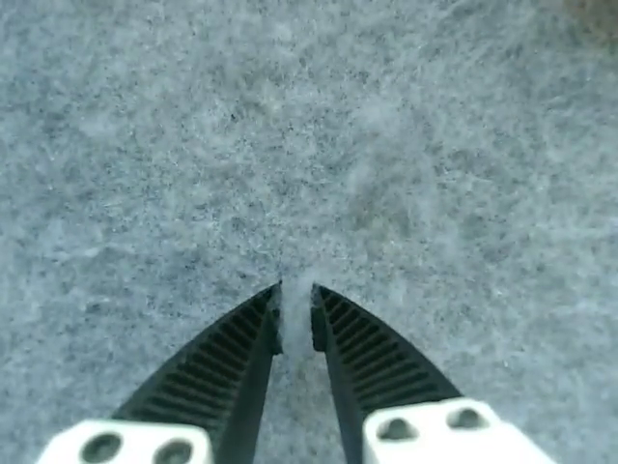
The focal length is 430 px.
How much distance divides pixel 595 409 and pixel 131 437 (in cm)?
12.6

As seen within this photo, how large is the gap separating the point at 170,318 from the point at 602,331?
0.13 metres

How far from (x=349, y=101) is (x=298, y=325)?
72mm

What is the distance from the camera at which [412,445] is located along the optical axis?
0.233 feet

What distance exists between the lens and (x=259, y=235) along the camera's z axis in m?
0.14

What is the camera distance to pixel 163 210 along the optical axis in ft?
0.47

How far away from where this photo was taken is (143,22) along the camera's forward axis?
146mm

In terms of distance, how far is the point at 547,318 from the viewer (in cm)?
13.0

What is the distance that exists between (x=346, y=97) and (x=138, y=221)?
0.257 ft

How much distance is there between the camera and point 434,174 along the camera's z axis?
135 millimetres

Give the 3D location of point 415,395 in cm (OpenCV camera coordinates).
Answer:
(2.1, 3.2, 8.5)

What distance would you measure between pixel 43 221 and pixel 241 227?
6.7 cm

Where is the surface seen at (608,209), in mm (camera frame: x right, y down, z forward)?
(89, -7, 130)

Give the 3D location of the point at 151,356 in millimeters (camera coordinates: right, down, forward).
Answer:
(-51, 40, 140)

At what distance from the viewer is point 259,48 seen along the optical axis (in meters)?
0.14

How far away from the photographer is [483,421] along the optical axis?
7.6 cm

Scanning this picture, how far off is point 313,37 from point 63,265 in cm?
11.0

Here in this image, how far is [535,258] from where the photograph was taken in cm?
13.1
